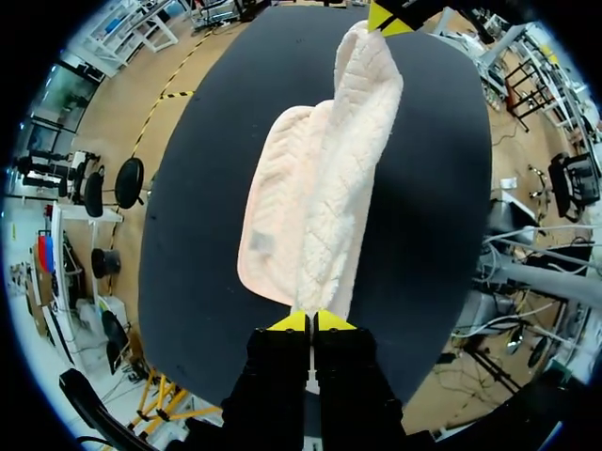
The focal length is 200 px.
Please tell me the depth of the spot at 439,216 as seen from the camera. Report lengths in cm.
28.3 cm
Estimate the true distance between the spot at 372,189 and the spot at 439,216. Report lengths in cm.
13.0 cm
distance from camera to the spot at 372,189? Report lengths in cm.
29.0 cm
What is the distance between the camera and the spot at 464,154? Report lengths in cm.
27.7 cm
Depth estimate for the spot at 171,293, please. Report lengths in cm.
31.3 cm
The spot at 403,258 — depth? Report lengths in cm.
28.8 cm
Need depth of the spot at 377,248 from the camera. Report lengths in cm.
29.1 cm
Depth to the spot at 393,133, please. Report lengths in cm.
28.6 cm
